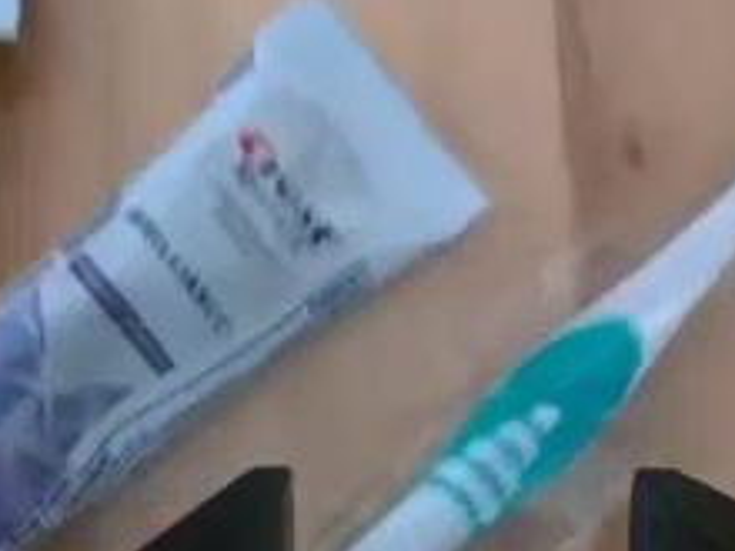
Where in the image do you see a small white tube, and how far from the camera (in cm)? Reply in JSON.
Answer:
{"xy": [105, 335], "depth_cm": 12.9}

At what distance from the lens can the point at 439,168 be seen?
144 mm

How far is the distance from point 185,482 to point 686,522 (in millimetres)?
71

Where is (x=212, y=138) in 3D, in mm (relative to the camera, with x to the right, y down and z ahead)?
(-19, -17, 135)

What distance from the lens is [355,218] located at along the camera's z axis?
140mm

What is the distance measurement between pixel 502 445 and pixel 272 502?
45 mm

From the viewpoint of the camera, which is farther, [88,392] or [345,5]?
[345,5]

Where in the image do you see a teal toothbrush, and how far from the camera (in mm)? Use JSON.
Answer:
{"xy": [633, 379], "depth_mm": 140}

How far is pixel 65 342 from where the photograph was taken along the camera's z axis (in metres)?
0.126

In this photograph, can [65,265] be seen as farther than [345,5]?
No

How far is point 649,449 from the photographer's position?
144 mm

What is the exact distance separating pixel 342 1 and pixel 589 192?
43 millimetres

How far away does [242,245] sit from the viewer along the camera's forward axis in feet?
0.441

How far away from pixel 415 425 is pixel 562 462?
2.0 centimetres

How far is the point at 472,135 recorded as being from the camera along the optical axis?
0.493 feet

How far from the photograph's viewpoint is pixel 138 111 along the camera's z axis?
0.148 meters

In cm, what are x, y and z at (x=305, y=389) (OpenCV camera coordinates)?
(-0.8, 1.5, 14.2)

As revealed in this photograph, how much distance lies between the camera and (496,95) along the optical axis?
15.2cm
